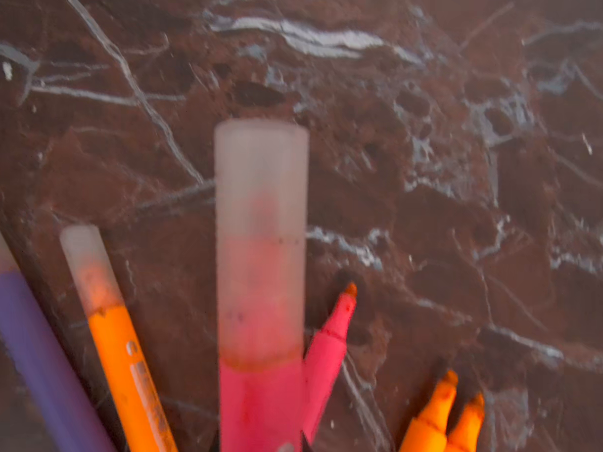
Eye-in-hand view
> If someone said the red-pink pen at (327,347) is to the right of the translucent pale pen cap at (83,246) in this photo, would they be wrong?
No
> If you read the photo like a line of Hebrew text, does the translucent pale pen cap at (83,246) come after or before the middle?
After
